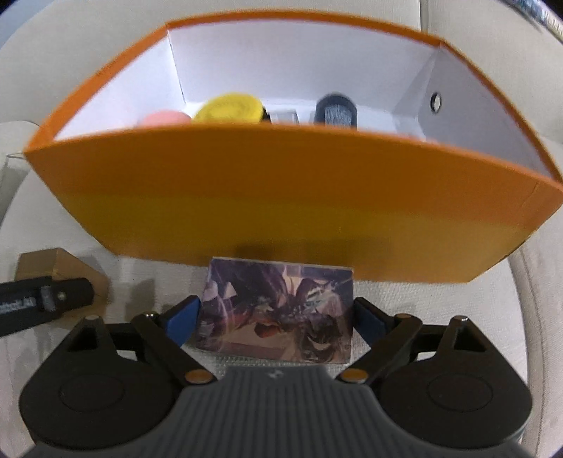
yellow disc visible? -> Yes.
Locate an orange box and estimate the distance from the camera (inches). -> (246, 197), 4.7 inches
